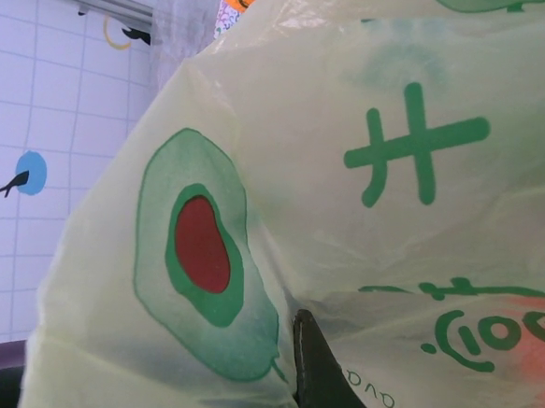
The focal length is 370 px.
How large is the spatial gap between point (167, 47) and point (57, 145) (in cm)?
29.5

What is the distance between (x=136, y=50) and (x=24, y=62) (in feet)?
0.709

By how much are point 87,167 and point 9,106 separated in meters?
0.168

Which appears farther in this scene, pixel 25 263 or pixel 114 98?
pixel 114 98

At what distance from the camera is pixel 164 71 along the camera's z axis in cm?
67.1

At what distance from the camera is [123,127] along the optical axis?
2.610 ft

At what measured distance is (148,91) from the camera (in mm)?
826

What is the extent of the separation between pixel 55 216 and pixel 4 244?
94 millimetres

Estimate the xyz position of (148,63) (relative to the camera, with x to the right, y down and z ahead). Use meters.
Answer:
(-0.281, -0.320, 0.828)

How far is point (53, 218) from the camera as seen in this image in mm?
723

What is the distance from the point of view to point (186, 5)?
592 millimetres

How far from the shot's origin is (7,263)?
683 mm

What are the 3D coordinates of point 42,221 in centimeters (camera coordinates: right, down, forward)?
(-44.1, 3.4, 71.3)

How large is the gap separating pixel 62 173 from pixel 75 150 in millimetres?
51

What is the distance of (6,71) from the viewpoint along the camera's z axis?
682 millimetres

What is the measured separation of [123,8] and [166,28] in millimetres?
181

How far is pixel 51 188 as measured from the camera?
2.367 feet

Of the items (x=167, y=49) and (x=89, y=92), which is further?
(x=89, y=92)

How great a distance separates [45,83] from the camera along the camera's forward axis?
0.716m

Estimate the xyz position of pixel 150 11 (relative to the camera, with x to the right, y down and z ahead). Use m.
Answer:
(-0.270, -0.426, 0.803)

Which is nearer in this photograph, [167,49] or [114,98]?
[167,49]
